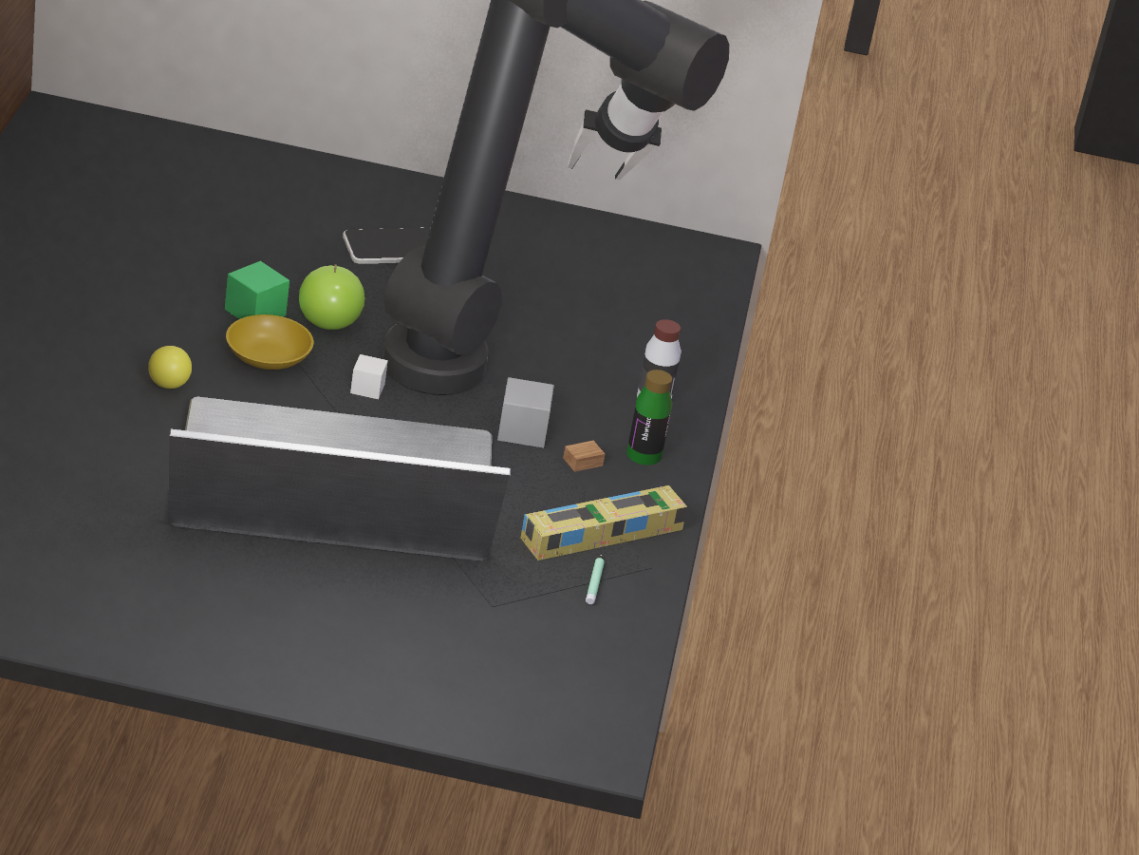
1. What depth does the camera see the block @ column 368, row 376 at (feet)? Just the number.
11.2
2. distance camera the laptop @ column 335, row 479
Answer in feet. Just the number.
10.0
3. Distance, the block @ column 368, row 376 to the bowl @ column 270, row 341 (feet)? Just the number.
0.5
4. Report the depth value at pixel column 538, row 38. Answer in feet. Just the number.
10.8
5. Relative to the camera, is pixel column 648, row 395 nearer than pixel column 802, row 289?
yep
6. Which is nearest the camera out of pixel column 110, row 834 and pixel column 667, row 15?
pixel column 667, row 15
